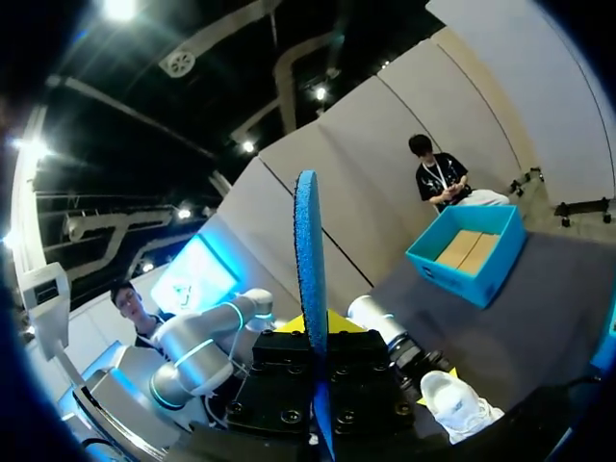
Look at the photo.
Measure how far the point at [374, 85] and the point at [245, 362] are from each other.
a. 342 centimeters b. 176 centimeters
a.
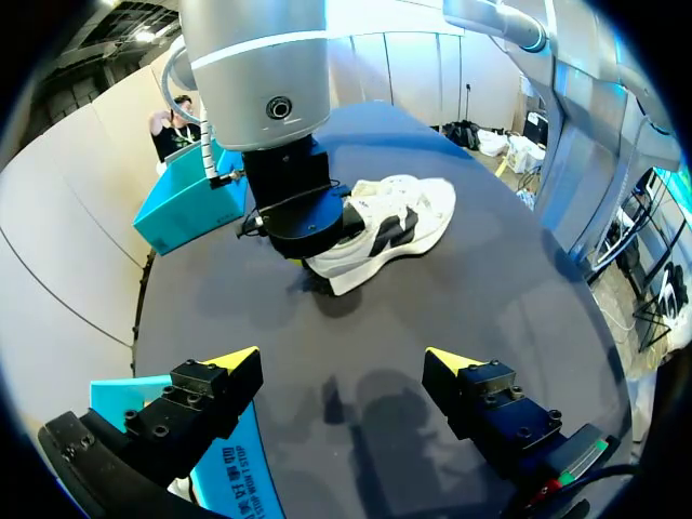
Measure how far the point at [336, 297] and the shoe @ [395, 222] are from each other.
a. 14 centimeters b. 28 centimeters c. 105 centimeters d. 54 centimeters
a.
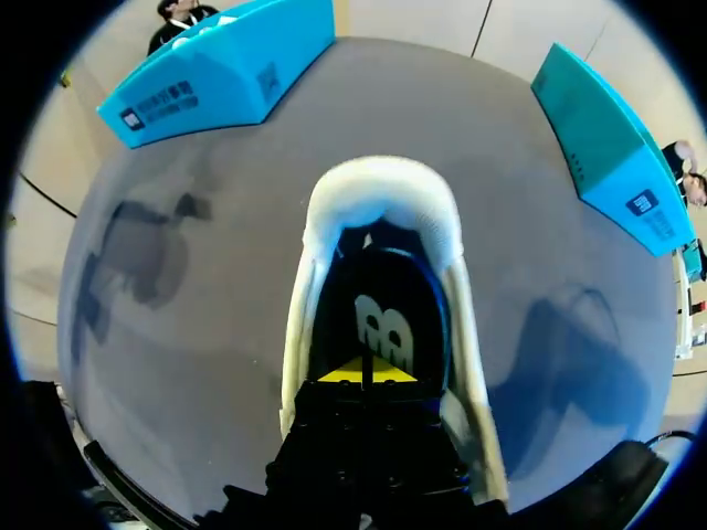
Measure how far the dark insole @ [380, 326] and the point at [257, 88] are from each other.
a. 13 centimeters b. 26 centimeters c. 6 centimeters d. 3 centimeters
b.
